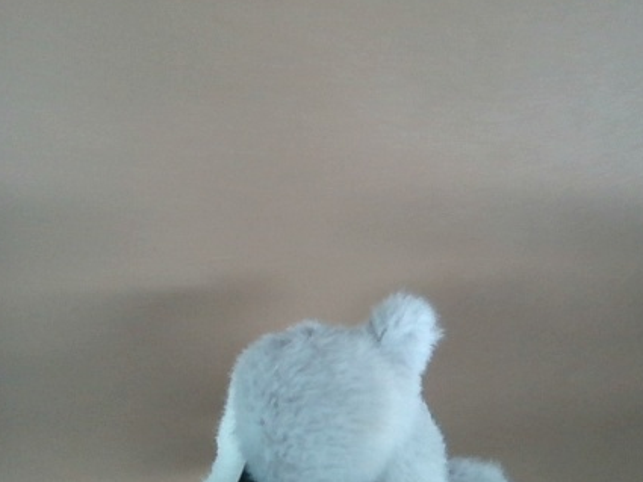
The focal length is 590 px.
Taking the pale grey plush toy at x=330, y=413 as the closer one, how much farther is the surface at x=6, y=213 in inches? Reply in plain English.
Answer:
It's 6 inches farther away.
Please tell me whether the surface at x=350, y=479 or the surface at x=519, y=322 is farther from the camera. Reply in plain English.
Answer:
The surface at x=519, y=322, by depth.
how far away is the surface at x=316, y=277 from the camera in this shot
(in inches) Reply in plain English.
Answer:
Roughly 12 inches from the viewpoint.
Could you estimate how far the surface at x=80, y=431 is from the camera in inches? Reply in plain English.
Answer:
I'd estimate 12 inches.
Estimate the distance between the camera and the surface at x=2, y=272. (in inches) Reply in plain English.
Answer:
Maybe 11 inches.
Depth reading at the surface at x=229, y=62 in inches? Reply in plain English.
Answer:
Looks like 11 inches.
Based on this photo, what's the distance between the surface at x=80, y=431 and the pale grey plush toy at x=330, y=413 in inches? Reply in plain English.
Answer:
Straight line: 8 inches.
Distance from the surface at x=6, y=213 to the surface at x=229, y=62 in inches? Reply in plain English.
Answer:
Just about 5 inches.
